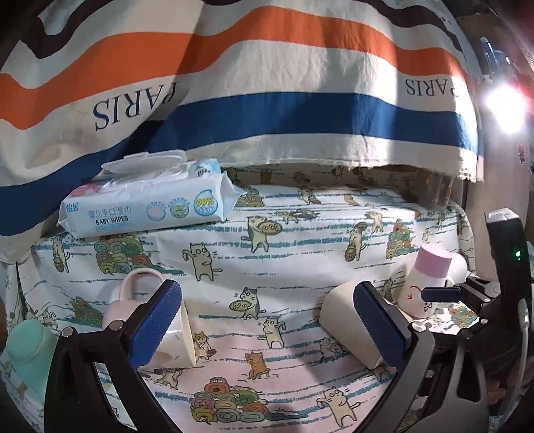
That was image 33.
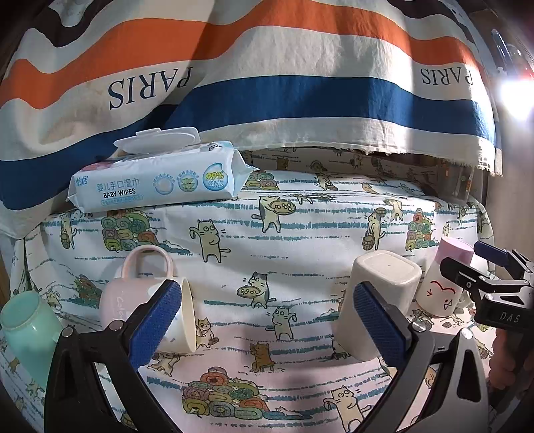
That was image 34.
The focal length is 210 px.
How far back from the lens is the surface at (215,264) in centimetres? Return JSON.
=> {"estimate_cm": 22.0}
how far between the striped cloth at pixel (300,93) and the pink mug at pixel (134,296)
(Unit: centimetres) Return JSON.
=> {"estimate_cm": 31.0}
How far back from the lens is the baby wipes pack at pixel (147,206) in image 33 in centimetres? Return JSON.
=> {"estimate_cm": 17.0}
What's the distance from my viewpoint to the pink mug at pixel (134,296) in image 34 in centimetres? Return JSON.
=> {"estimate_cm": 14.8}
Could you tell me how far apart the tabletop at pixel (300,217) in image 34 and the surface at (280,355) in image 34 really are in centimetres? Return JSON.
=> {"estimate_cm": 15.2}
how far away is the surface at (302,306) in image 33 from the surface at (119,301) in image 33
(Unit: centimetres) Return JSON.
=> {"estimate_cm": 23.3}
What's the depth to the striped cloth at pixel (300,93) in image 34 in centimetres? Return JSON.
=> {"estimate_cm": 23.9}
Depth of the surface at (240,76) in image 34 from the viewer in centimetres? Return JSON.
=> {"estimate_cm": 20.3}
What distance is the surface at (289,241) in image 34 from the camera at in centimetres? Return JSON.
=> {"estimate_cm": 21.7}
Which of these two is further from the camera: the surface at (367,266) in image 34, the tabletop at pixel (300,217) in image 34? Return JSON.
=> {"estimate": "tabletop at pixel (300,217) in image 34"}
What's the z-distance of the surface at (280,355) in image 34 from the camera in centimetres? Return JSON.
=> {"estimate_cm": 18.4}
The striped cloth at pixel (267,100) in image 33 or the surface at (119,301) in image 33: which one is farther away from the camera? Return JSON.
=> {"estimate": "striped cloth at pixel (267,100) in image 33"}
